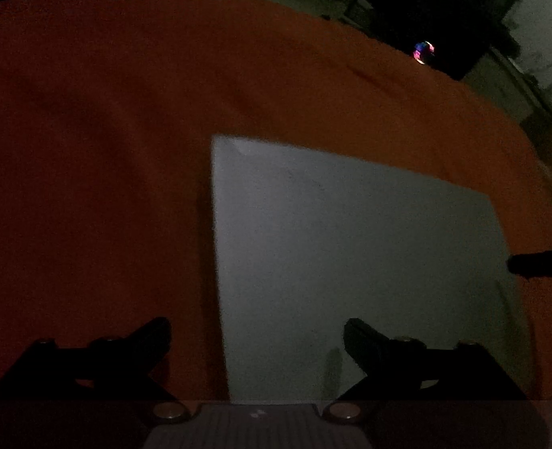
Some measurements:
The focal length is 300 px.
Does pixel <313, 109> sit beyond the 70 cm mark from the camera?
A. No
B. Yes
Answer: A
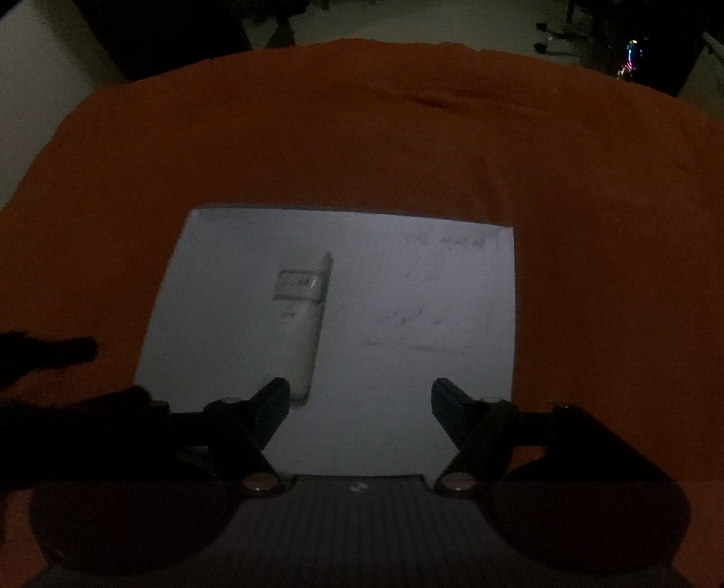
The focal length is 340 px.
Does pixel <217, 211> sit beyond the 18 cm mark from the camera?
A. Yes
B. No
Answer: A
